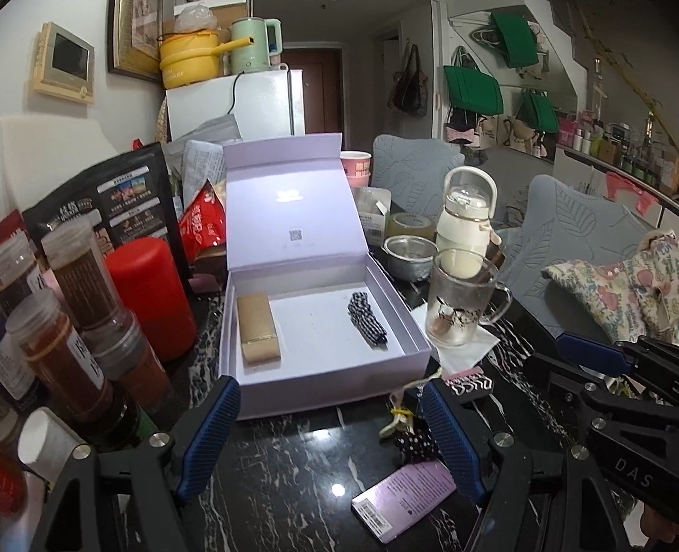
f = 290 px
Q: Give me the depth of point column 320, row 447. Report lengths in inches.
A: Approximately 9.9 in.
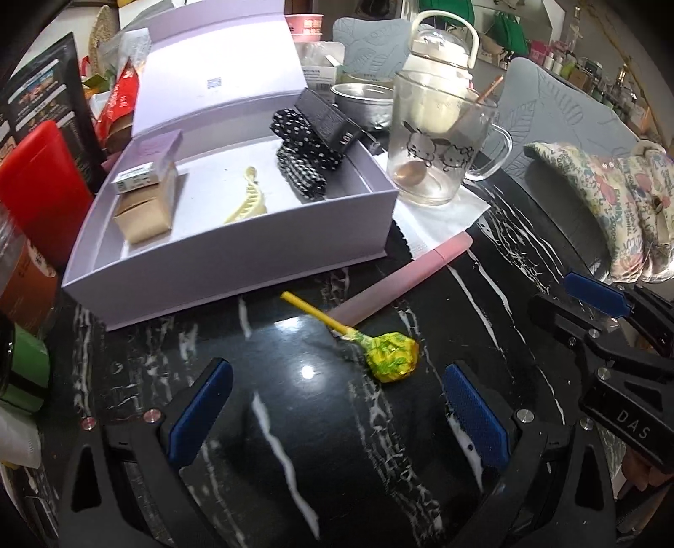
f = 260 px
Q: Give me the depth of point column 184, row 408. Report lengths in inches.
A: Approximately 2.7 in.
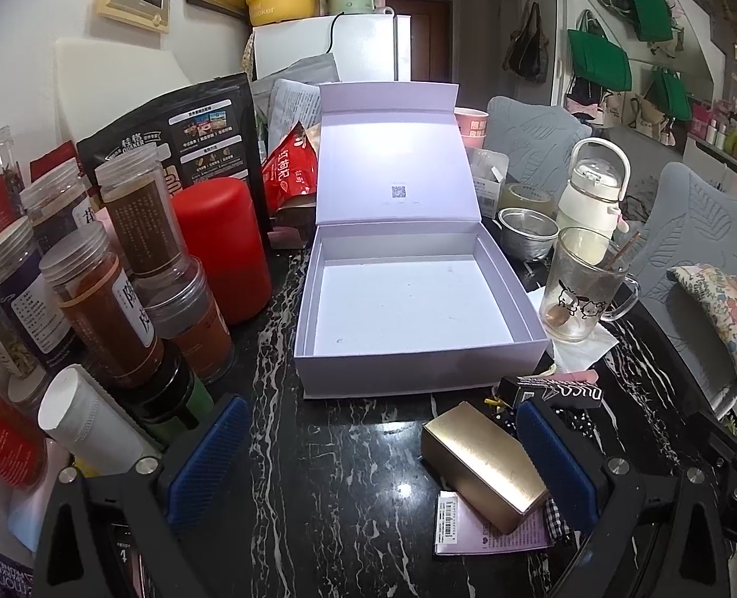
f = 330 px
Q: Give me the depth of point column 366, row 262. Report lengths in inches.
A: Approximately 17.2 in.
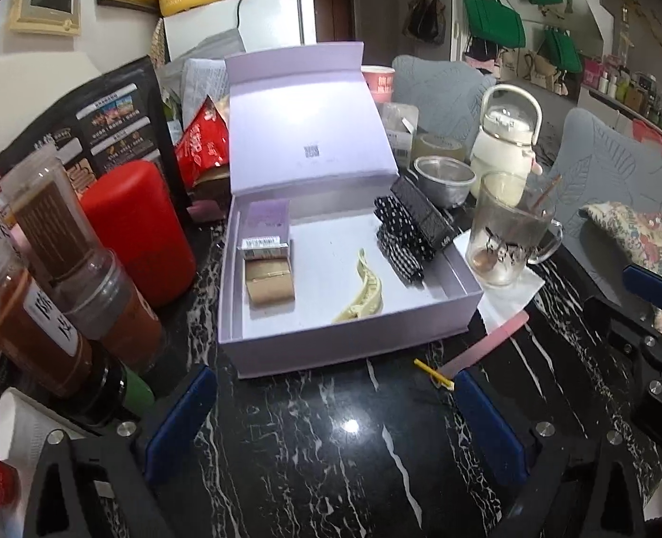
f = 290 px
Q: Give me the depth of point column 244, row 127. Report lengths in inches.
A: Approximately 14.5 in.
